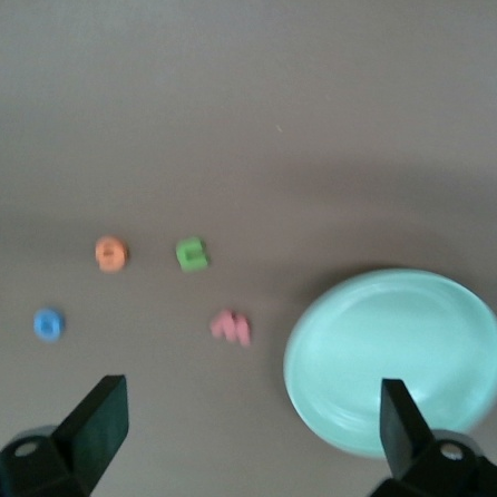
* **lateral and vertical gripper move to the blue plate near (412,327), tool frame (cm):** 12.9 to the right; 5.4 down
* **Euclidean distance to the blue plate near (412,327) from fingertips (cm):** 26.4
